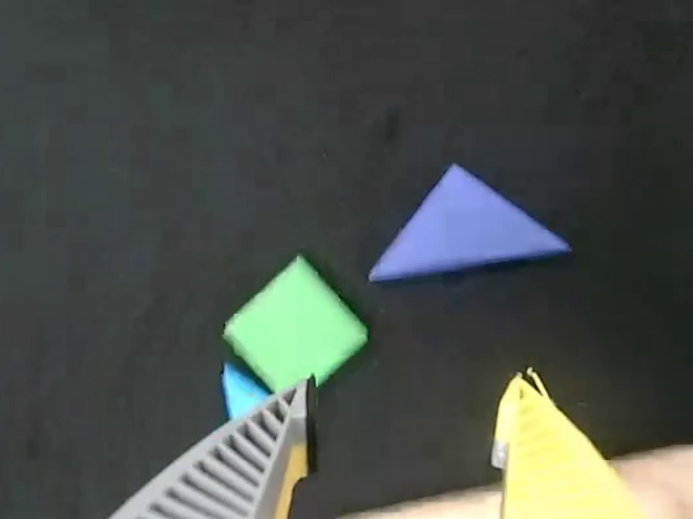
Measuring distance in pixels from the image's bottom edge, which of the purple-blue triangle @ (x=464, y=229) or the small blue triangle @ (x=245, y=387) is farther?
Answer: the purple-blue triangle
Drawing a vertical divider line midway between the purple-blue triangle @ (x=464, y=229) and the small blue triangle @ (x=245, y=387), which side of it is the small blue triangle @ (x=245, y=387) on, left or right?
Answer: left
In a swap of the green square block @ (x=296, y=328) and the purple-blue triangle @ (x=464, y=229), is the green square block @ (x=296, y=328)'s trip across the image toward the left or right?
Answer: right
